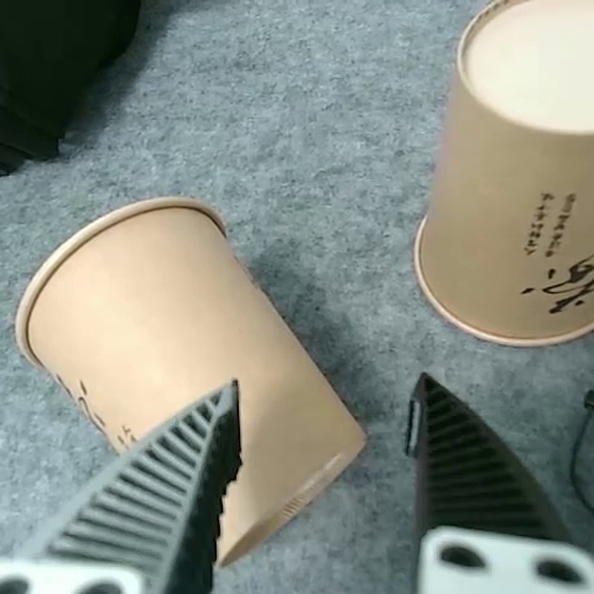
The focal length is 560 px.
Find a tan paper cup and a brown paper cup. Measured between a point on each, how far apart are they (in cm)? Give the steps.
Tan paper cup: pixel (546, 188), depth ≈ 13.5 cm
Brown paper cup: pixel (145, 314), depth ≈ 15.1 cm
Gap across the image ≈ 10.6 cm
Depth gap = 15.1 - 13.5 = 1.6 cm
Total distance = √(gap across the image² + depth gap²) = √(10.6² + 1.6²) = 10.7 cm
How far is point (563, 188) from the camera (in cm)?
13.4
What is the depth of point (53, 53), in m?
0.261
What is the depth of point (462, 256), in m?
0.174
